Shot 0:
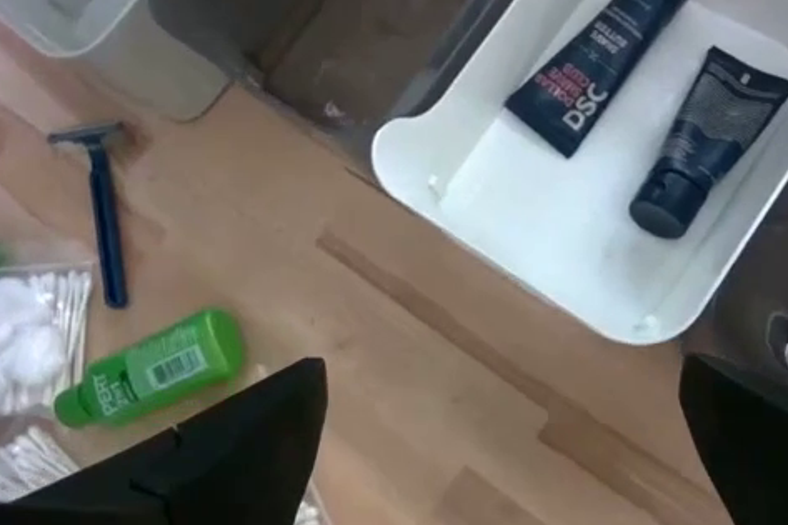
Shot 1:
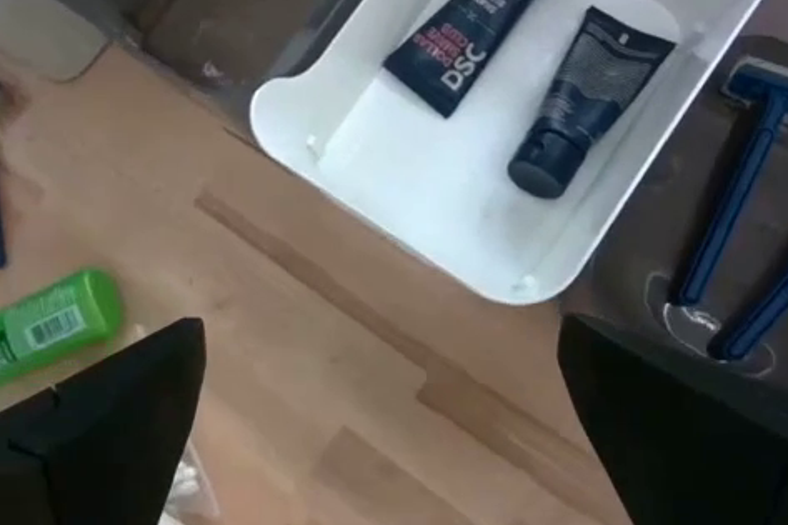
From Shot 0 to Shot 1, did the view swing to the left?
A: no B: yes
A
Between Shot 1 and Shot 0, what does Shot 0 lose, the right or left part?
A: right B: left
A
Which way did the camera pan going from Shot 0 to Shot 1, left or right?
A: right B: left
A
